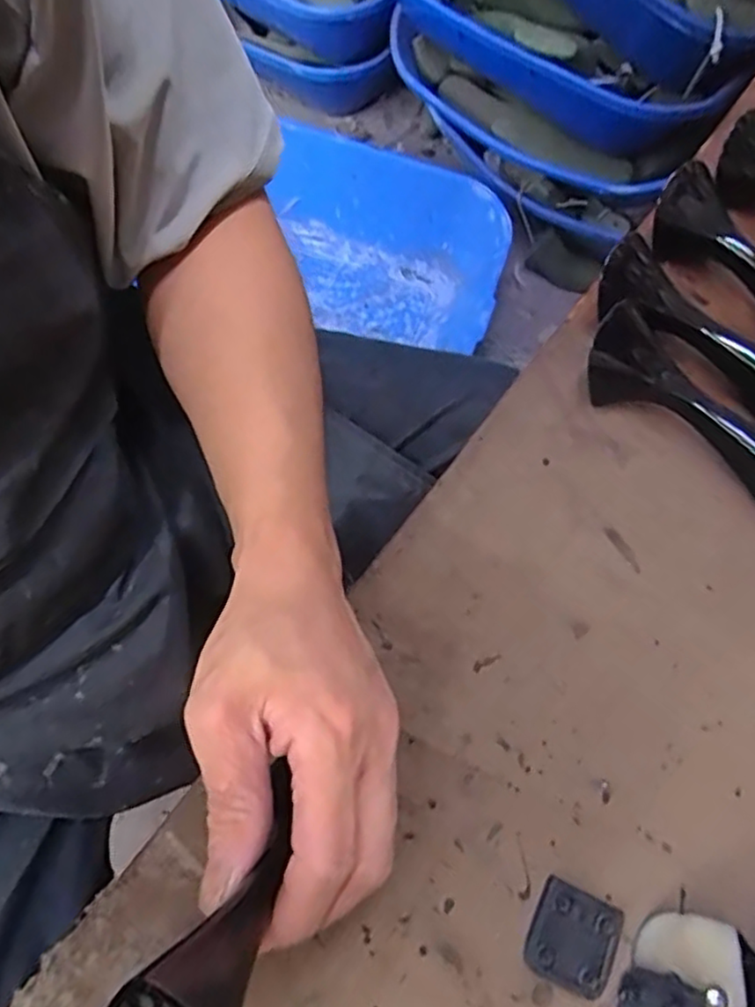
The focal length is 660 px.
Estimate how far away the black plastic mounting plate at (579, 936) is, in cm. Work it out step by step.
Endpoints: (593, 895), (552, 983)
True size ≈ 3.7 cm
Size in pixels = √((593 − 552)² + (983 − 895)²) = 97 px
Depth = focal length × true size ÷ size in pixels = 660 × 3.7 ÷ 97 = 25.2 cm
